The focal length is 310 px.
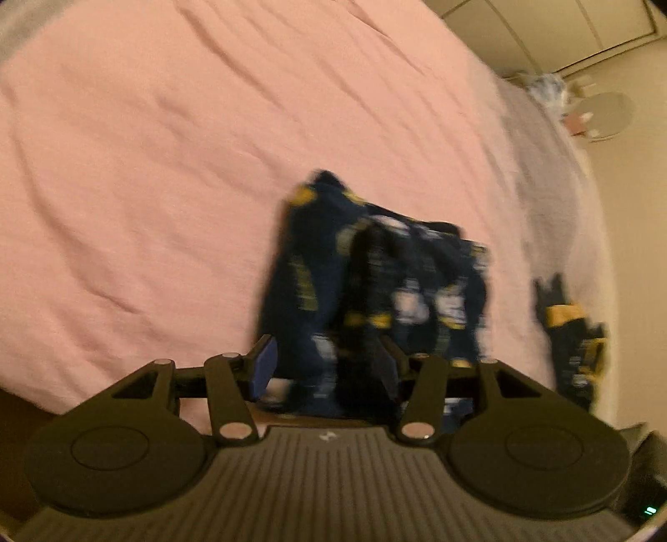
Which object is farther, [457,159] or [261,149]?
[457,159]

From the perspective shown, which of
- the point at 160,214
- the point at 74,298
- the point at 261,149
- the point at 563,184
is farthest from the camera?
the point at 563,184

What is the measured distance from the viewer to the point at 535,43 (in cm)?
117.9

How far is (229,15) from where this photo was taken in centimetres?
28.6

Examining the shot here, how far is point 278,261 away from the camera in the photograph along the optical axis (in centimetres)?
27.3

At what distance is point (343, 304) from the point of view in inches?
11.21

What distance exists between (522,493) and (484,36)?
2141 millimetres

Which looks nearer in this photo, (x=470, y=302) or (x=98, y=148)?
(x=98, y=148)

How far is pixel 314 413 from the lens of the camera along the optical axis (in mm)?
250

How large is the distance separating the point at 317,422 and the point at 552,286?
938 mm

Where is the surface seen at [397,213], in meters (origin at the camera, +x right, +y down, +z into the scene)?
(0.089, -0.080, 0.406)

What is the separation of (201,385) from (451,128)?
65.6 cm

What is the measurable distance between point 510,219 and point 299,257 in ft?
2.139

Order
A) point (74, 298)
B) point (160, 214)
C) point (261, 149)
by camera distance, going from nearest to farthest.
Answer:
point (74, 298), point (160, 214), point (261, 149)

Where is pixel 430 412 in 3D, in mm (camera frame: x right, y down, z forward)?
(24, 34, 68)

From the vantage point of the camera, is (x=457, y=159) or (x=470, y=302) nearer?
(x=470, y=302)

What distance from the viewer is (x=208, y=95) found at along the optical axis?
0.260 m

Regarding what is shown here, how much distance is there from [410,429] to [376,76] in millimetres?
533

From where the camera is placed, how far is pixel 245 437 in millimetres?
59

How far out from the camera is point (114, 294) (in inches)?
7.28

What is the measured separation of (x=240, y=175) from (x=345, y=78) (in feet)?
0.841

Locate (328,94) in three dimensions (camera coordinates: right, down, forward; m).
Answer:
(-0.004, -0.238, 0.366)

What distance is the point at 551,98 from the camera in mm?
1185
